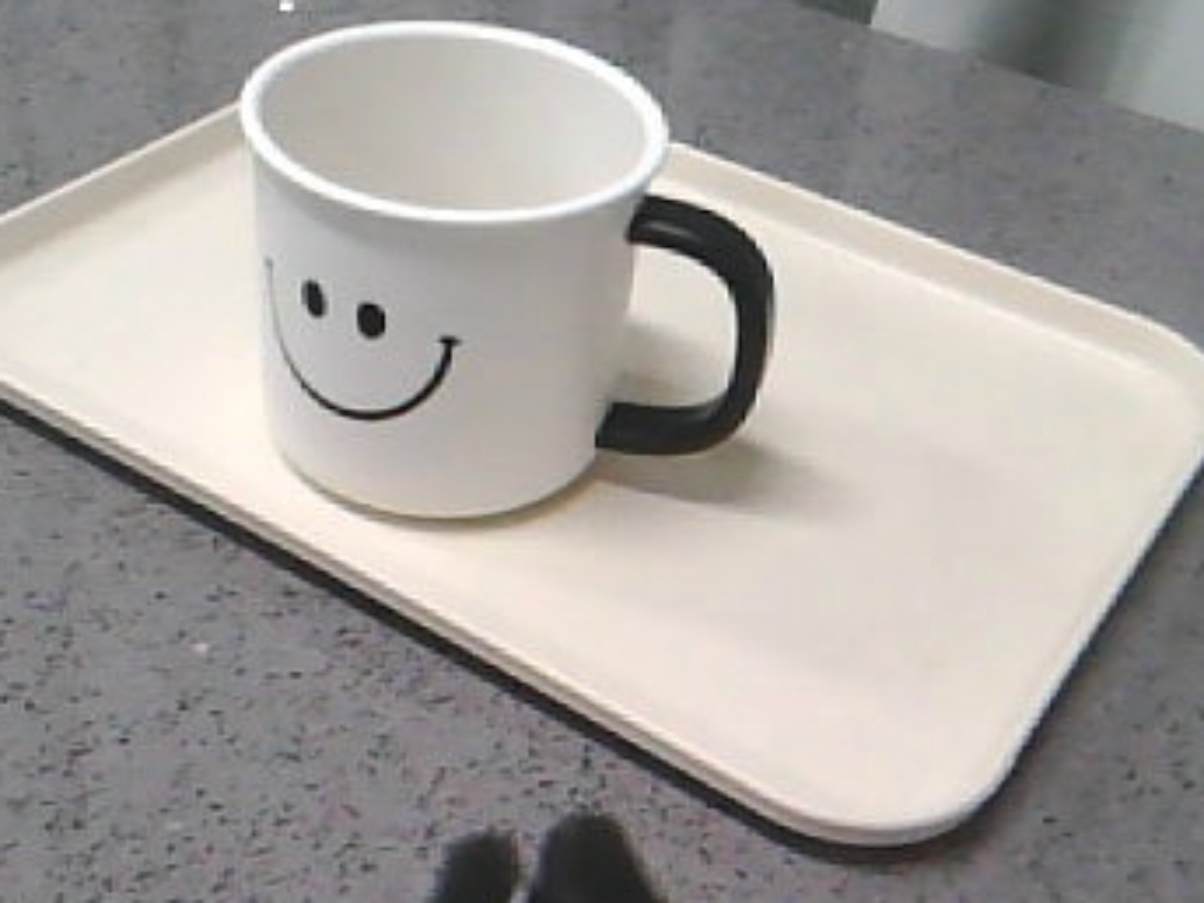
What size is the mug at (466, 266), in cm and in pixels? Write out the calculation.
Real size ≈ 10.7 cm
Edge pixels: (264, 283), (749, 243)
Apparent size = √((749 − 264)² + (283 − 243)²) = 487 px
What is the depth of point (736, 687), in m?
0.371
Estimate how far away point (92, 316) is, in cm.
46.4
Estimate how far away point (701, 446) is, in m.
0.402
